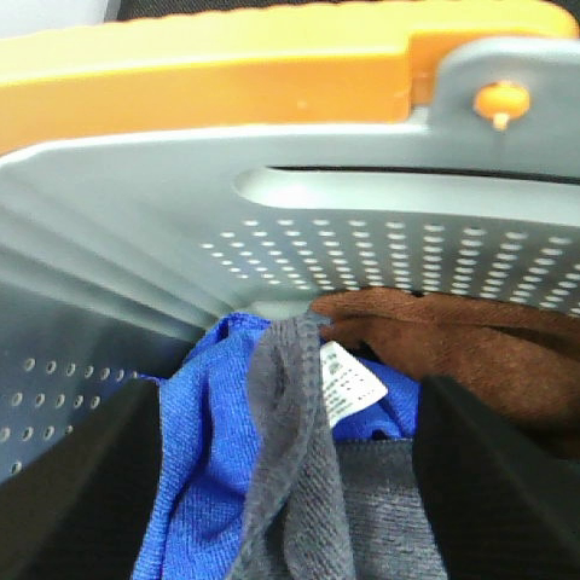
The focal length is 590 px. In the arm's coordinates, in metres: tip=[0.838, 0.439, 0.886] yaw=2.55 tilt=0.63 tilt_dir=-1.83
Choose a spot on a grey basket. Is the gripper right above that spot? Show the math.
Grey basket: at (83, 242)
Where the gripper would land: (305, 417)
Gap right in the image ≈ -0.063 m
Gap up in the image ≈ 0.046 m
Image right, in the arm's axes = (cos(yaw), sin(yaw)) = (cos(2.55), sin(2.55)) = (-0.830, 0.558)
Image up, in the arm's axes = (-sin(yaw), cos(yaw)) = (-0.558, -0.830)
Move = gap right * image right + gap up * image up = -0.063 * (-0.830, 0.558) + 0.046 * (-0.558, -0.830) = (0.027, -0.073) m
Goal = tip + move = (0.838, 0.439) + (0.027, -0.073) = (0.865, 0.366) m
Length of the move = sqrt(0.027^2 + (-0.073)^2) = 0.078 m
Lined up (within 0.02 m)? 0.078 >= 0.02, so no
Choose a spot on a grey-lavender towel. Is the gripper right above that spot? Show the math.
Grey-lavender towel: at (300, 509)
Where the gripper would land: (305, 417)
Gap right in the image ≈ -0.003 m
Gap up in the image ≈ -0.022 m
Image right, in the arm's axes = (cos(yaw), sin(yaw)) = (cos(2.55), sin(2.55)) = (-0.830, 0.558)
Image up, in the arm's axes = (-sin(yaw), cos(yaw)) = (-0.558, -0.830)
Move = gap right * image right + gap up * image up = -0.003 * (-0.830, 0.558) + (-0.022) * (-0.558, -0.830) = (0.015, 0.017) m
Goal = tip + move = (0.838, 0.439) + (0.015, 0.017) = (0.853, 0.456) m
Length of the move = sqrt(0.015^2 + 0.017^2) = 0.023 m
Lined up (within 0.02 m)? 0.023 >= 0.02, so no
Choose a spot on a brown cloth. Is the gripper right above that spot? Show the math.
Brown cloth: at (505, 364)
Where the gripper would land: (305, 417)
Gap right in the image ≈ 0.056 m
Gap up in the image ≈ 0.017 m
Image right, in the arm's axes = (cos(yaw), sin(yaw)) = (cos(2.55), sin(2.55)) = (-0.830, 0.558)
Image up, in the arm's axes = (-sin(yaw), cos(yaw)) = (-0.558, -0.830)
Move = gap right * image right + gap up * image up = 0.056 * (-0.830, 0.558) + 0.017 * (-0.558, -0.830) = (-0.056, 0.017) m
Goal = tip + move = (0.838, 0.439) + (-0.056, 0.017) = (0.782, 0.456) m
Length of the move = sqrt((-0.056)^2 + 0.017^2) = 0.059 m
Lined up (within 0.02 m)? 0.059 >= 0.02, so no
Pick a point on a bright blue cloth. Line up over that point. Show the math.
Bright blue cloth: at (204, 448)
Where the gripper would land: (305, 417)
Gap right in the image ≈ -0.040 m
Gap up in the image ≈ -0.011 m
Image right, in the arm's axes = (cos(yaw), sin(yaw)) = (cos(2.55), sin(2.55)) = (-0.830, 0.558)
Image up, in the arm's axes = (-sin(yaw), cos(yaw)) = (-0.558, -0.830)
Move = gap right * image right + gap up * image up = -0.040 * (-0.830, 0.558) + (-0.011) * (-0.558, -0.830) = (0.039, -0.013) m
Goal = tip + move = (0.838, 0.439) + (0.039, -0.013) = (0.877, 0.426) m
Length of the move = sqrt(0.039^2 + (-0.013)^2) = 0.041 m
Lined up before moving (within 0.02 m)? 0.041 >= 0.02, so no
